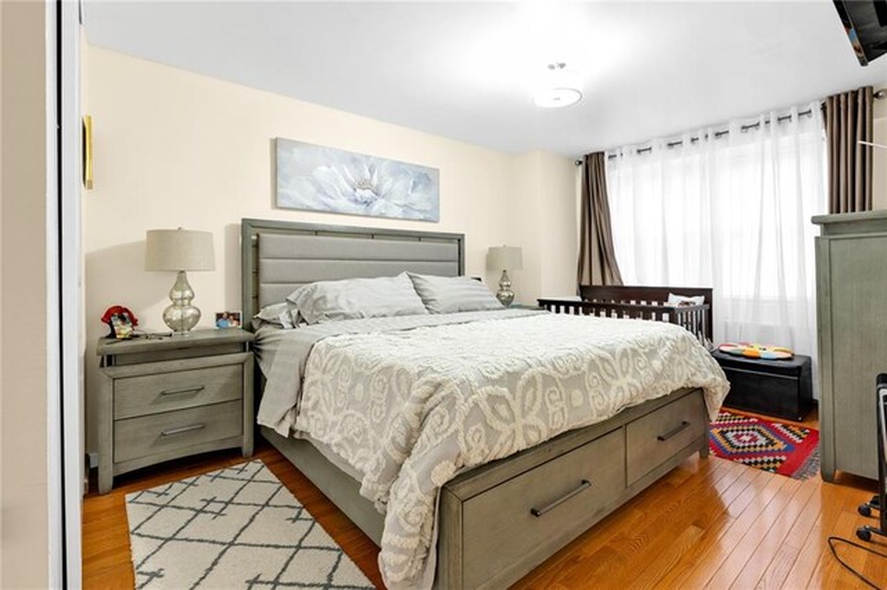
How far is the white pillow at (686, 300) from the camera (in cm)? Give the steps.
Edge pixels: (668, 299), (704, 302)
Actual size ≈ 34.1 cm
Size in pixels = √((704 - 668)² + (302 - 299)²) = 36 px
Focal length ≈ 440 px
Depth = focal length · actual size / size in pixels = 440 · 34.1 / 36 = 416.8 cm
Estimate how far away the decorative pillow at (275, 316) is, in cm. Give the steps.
Edge pixels: (253, 318), (299, 313)
Actual size ≈ 29.7 cm
Size in pixels = √((299 - 253)² + (318 - 313)²) = 46 px
Depth = focal length · actual size / size in pixels = 440 · 29.7 / 46 = 284.1 cm
